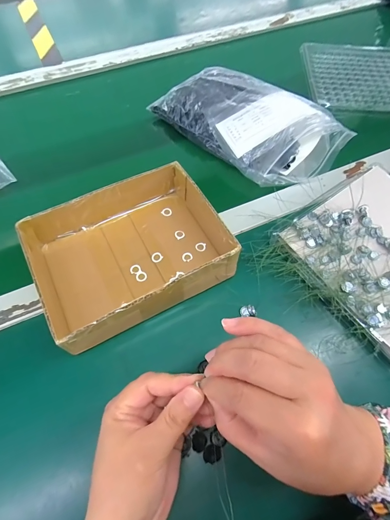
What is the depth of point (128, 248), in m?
0.31
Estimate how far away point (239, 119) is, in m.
0.43
